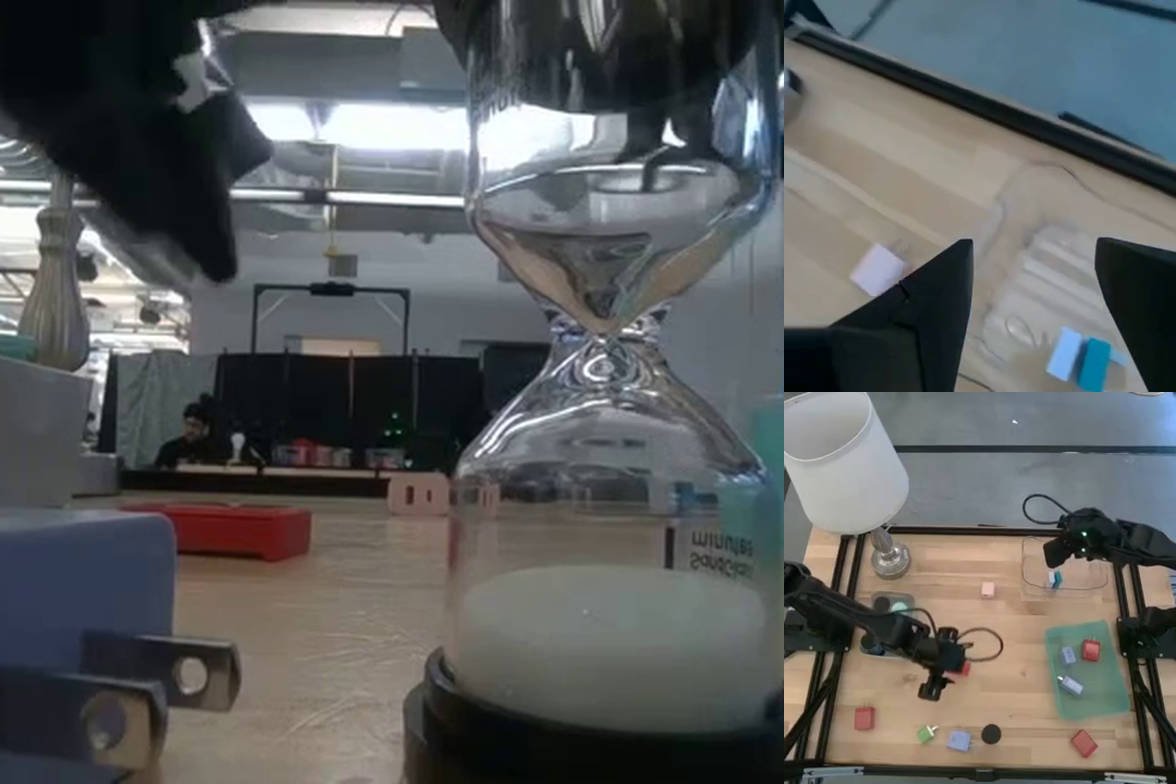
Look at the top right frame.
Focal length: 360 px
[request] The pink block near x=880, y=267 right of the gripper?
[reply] Nope.
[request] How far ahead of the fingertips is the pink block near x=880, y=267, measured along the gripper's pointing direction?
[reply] 0.204 m ahead.
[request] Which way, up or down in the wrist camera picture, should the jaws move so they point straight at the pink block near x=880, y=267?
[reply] The gripper should go down.
